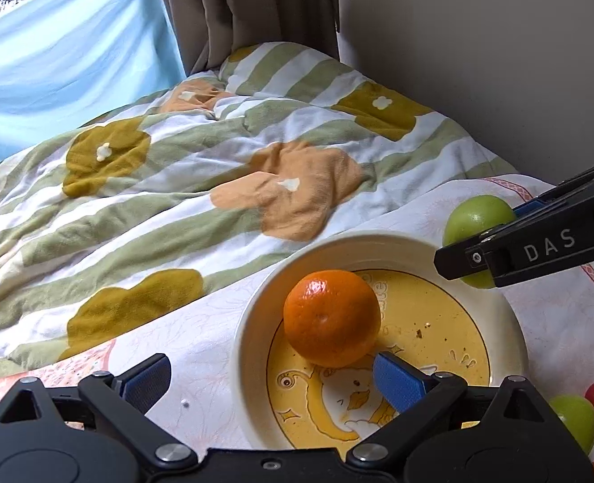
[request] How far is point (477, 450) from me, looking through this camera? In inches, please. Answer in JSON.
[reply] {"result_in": 2.1}
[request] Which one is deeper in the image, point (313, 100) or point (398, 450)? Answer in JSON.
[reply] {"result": "point (313, 100)"}
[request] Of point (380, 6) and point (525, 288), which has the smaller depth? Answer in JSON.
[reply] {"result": "point (525, 288)"}
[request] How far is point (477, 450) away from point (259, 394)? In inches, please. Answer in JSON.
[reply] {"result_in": 6.3}
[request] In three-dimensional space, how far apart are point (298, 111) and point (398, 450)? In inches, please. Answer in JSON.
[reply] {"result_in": 29.4}
